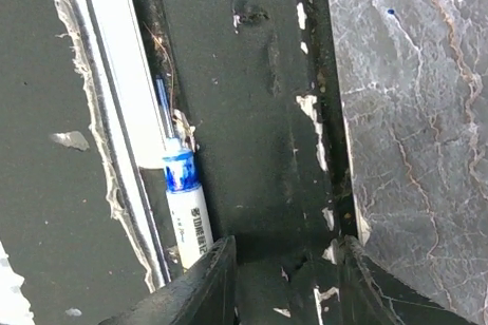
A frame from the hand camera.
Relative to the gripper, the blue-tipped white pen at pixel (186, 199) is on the left.
